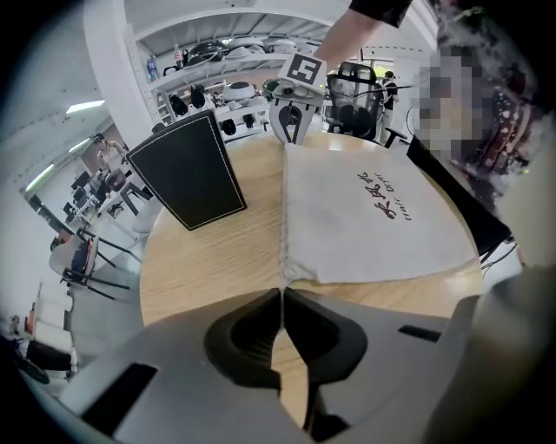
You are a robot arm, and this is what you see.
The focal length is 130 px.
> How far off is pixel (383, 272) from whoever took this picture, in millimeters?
100 millimeters
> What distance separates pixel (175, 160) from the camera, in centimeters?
9.4 centimeters
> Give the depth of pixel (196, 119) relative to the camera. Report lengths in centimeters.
7.8 centimeters
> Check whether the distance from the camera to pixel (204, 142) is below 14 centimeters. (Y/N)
Y
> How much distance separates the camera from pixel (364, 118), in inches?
35.5 inches
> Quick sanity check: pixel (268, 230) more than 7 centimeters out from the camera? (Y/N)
Y
